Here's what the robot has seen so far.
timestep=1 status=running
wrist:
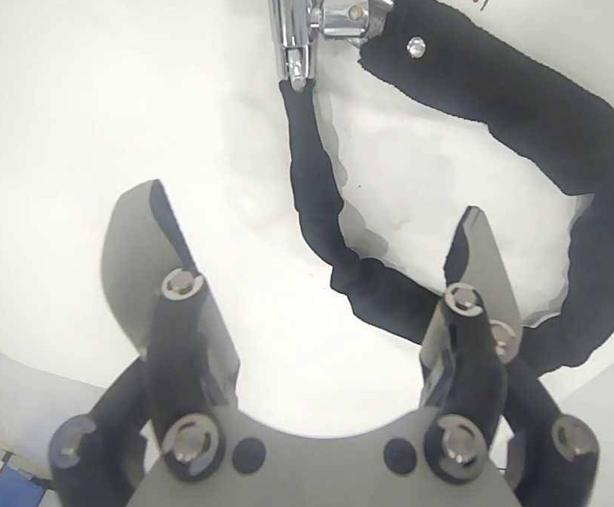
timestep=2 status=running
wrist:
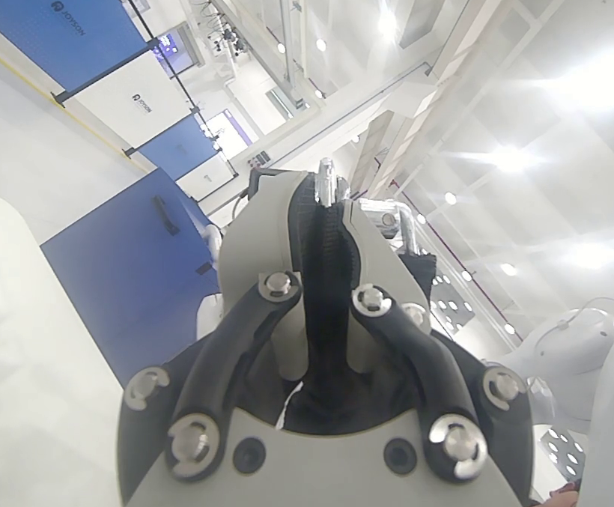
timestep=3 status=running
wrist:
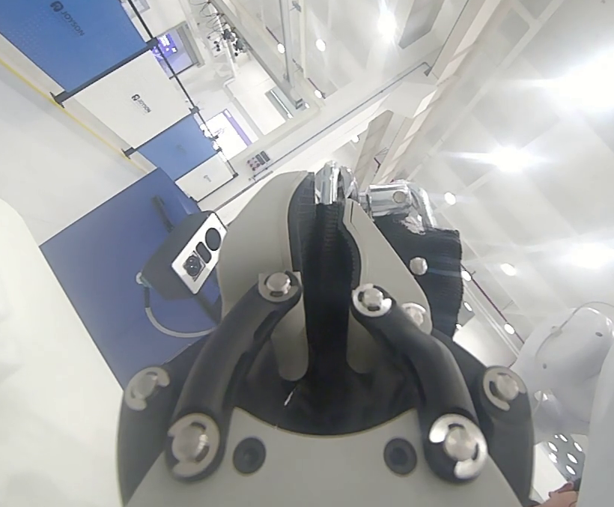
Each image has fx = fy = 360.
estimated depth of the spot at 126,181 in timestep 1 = 23.9 centimetres
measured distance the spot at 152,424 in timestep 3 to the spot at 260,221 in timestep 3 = 6.3 centimetres
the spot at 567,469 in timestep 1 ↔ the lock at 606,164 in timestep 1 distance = 13.2 centimetres
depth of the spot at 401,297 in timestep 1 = 23.5 centimetres
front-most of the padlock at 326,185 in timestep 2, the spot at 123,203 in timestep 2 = the padlock at 326,185 in timestep 2
